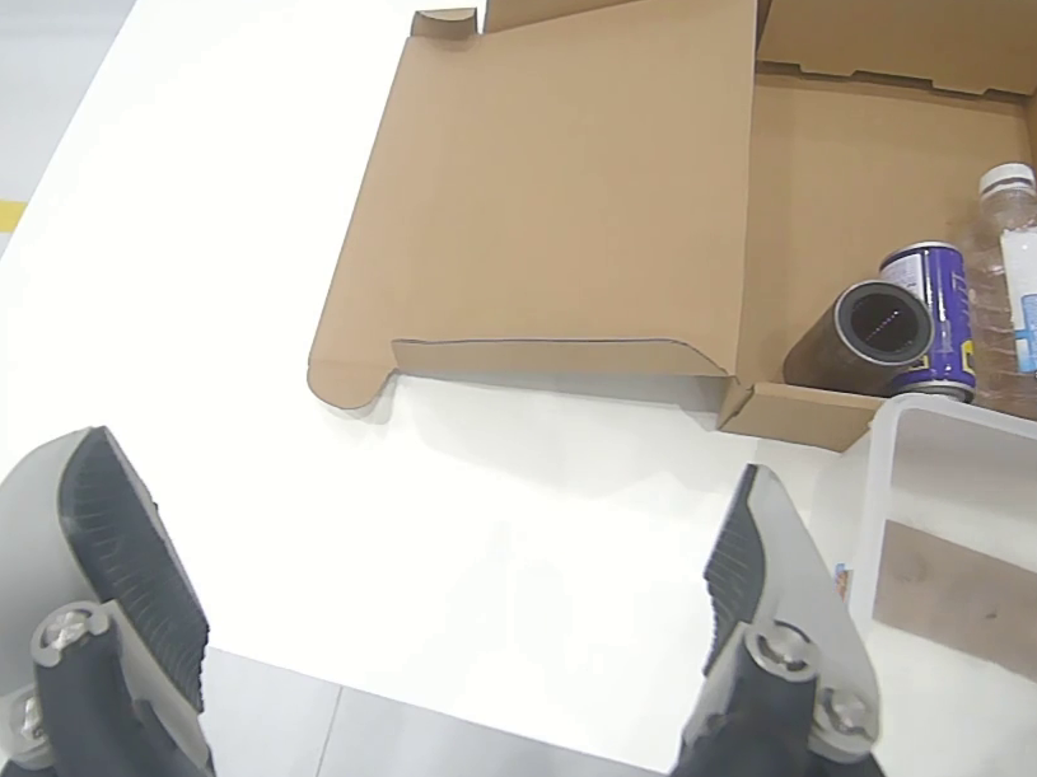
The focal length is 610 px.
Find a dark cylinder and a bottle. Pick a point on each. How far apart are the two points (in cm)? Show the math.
Dark cylinder: at (872, 332), depth ≈ 32.7 cm
Bottle: at (1036, 304), depth ≈ 30.9 cm
Gap across the image ≈ 8.6 cm
Depth gap = 32.7 - 30.9 = 1.8 cm
Total distance = √(gap across the image² + depth gap²) = √(8.6² + 1.8²) = 8.8 cm
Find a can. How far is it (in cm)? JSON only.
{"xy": [929, 267], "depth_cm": 34.2}
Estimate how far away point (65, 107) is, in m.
1.70
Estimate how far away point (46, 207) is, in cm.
51.6
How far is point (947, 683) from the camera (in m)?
0.32
